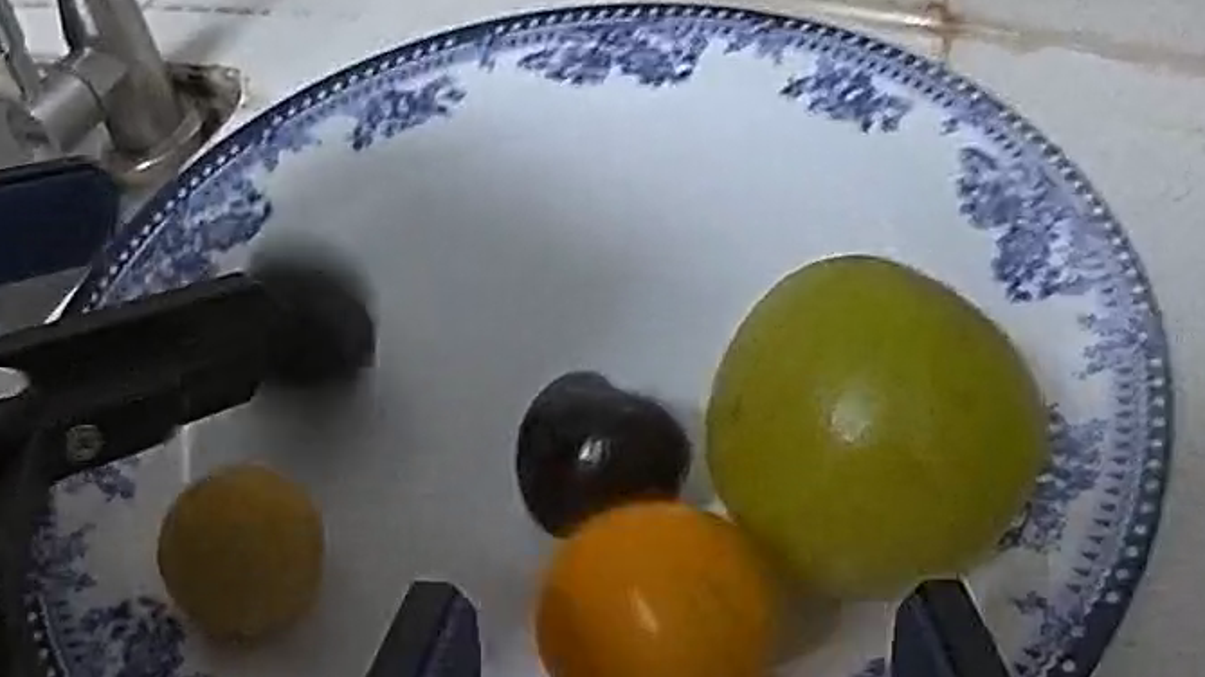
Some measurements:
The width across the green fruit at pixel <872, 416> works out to 2 in.
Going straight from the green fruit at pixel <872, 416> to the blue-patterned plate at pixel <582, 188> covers 5 in.
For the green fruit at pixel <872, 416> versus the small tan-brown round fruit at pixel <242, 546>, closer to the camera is the green fruit.
